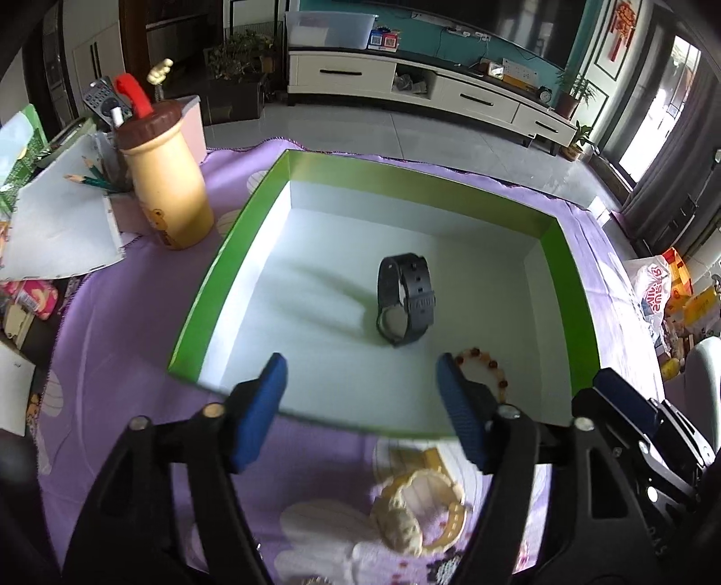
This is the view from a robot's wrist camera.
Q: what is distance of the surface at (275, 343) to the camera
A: 20.1 centimetres
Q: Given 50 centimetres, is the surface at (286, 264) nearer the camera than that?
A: yes
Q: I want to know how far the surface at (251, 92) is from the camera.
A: 113.1 centimetres
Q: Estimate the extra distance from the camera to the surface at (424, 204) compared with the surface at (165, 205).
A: 5.7 centimetres
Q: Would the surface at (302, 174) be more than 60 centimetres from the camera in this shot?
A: no
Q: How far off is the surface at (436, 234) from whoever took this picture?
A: 28.0 centimetres
